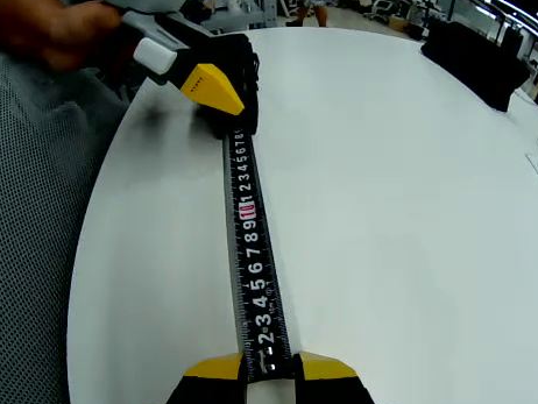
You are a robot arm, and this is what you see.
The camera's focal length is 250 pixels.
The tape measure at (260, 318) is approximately 2.4 cm in width.
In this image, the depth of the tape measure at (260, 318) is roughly 12.2 cm.
